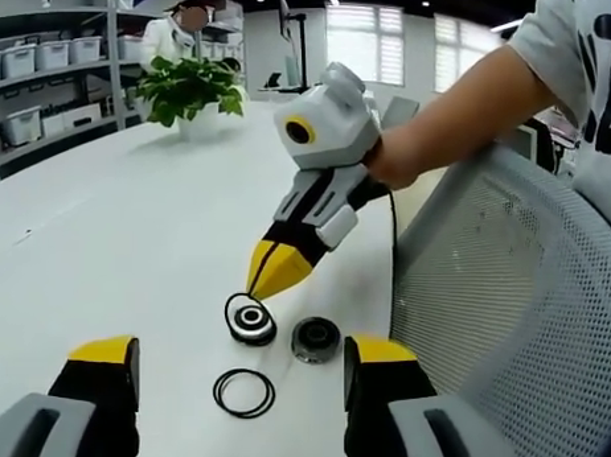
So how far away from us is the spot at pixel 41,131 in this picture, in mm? 1433 millimeters
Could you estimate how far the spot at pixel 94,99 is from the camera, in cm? 200.6 centimeters
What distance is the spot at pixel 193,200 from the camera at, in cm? 47.8 centimeters
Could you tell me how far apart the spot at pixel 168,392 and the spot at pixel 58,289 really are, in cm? 21.8 centimeters
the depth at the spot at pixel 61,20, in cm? 118.9 centimeters
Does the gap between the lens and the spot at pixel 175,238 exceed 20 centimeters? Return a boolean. true
